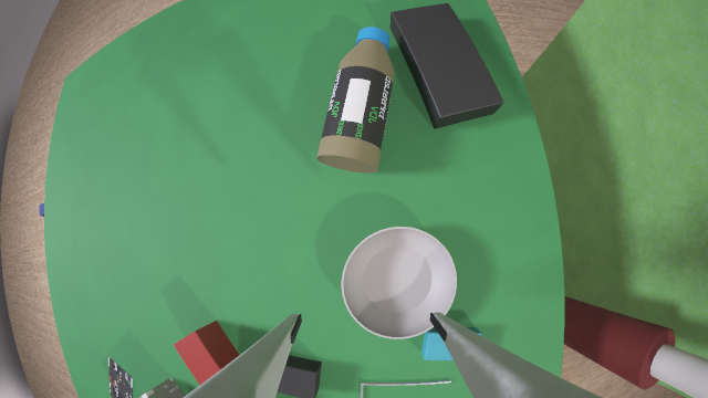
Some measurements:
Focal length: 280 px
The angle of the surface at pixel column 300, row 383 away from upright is 90°.
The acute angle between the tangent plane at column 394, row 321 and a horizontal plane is 44°.
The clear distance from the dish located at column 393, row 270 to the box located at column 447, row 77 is 9 cm.
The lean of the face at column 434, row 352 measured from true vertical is 90°.
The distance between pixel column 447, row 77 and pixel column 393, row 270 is 17 cm.
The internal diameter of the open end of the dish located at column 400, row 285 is 9 cm.
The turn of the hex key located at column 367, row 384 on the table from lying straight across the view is 0°.
